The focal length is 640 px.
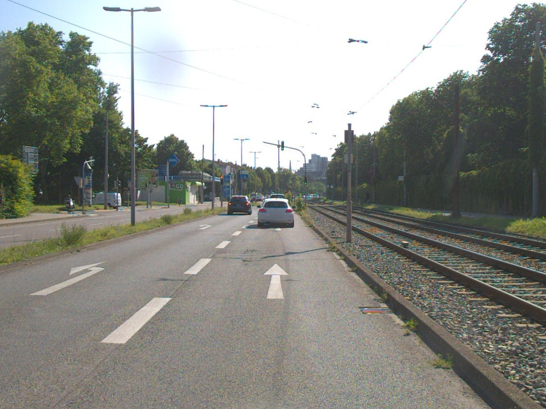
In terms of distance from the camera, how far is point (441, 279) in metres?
11.7

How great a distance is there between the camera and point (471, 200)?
159 ft

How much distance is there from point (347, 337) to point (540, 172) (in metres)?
31.4

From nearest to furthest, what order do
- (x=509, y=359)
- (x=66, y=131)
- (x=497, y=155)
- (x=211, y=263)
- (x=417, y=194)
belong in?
(x=509, y=359), (x=211, y=263), (x=497, y=155), (x=417, y=194), (x=66, y=131)

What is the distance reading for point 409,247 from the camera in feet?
61.6

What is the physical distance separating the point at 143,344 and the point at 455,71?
227ft

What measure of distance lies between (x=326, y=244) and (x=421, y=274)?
25.0 ft

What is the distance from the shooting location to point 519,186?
38.8 metres

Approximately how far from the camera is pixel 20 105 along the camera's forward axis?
2718 inches

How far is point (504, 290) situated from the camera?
1039 cm

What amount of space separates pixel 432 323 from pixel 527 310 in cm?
159

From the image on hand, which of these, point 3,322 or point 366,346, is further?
point 3,322

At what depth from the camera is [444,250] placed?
17.6 metres

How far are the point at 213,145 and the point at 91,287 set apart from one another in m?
44.5

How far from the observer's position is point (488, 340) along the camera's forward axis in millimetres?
6708

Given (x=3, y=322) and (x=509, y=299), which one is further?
(x=509, y=299)

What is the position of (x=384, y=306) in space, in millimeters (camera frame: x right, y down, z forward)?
(1599, 1400, 9197)

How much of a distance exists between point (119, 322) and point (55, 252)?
28.9 feet

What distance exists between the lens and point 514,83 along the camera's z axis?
1673 inches

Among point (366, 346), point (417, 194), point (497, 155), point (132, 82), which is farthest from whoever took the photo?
point (417, 194)

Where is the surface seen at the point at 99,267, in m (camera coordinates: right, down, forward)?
(-3.59, 1.25, 13.39)

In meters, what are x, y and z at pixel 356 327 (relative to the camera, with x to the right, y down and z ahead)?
(1.00, 1.41, 7.72)
